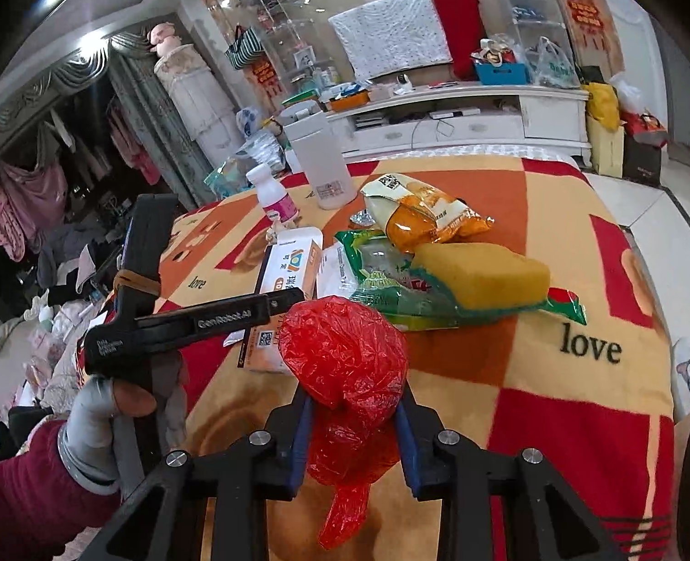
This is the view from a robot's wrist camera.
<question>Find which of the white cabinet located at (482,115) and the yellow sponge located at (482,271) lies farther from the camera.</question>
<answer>the white cabinet</answer>
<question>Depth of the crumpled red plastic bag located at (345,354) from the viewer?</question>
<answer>0.099 m</answer>
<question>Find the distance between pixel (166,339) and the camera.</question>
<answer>0.127 m</answer>
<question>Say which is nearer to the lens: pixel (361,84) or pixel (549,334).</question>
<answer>pixel (549,334)</answer>
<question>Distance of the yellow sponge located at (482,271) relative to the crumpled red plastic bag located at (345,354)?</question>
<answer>0.089 m</answer>
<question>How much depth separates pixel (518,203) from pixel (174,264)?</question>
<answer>0.286 m</answer>
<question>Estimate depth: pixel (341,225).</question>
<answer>0.377 m</answer>
